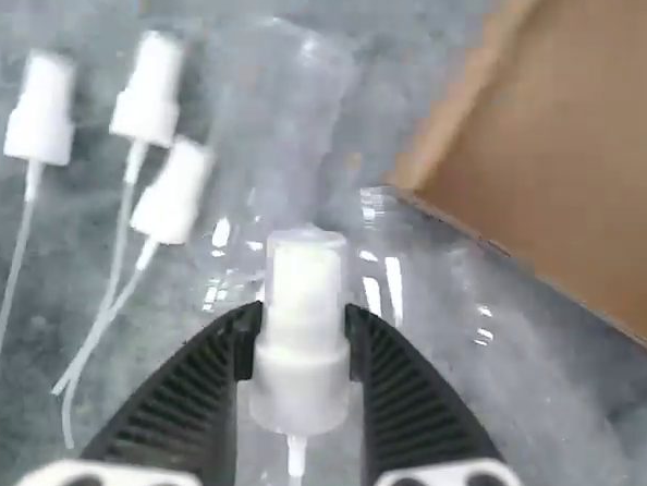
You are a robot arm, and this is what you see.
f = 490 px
Guess how far the surface at (357, 426) is from the lens.

Its depth is about 22.3cm.

From the camera, how far is the surface at (186, 128)?

It's about 20.7cm away.

Estimate the camera's range to the surface at (96, 397).

It's about 22.7cm away.

